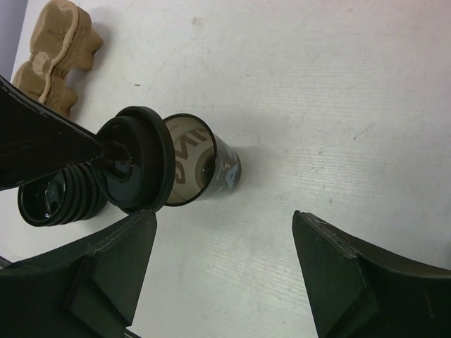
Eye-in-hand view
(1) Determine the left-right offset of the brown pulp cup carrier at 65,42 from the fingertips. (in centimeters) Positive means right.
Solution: -23.9
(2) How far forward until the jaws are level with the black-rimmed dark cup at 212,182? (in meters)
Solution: 0.066
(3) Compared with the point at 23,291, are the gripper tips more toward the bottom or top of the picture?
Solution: Top.
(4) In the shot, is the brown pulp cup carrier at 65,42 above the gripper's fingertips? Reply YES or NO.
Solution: YES.
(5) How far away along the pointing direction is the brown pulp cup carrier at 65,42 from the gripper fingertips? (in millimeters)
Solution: 334
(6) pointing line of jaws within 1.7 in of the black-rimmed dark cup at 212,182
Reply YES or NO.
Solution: NO.
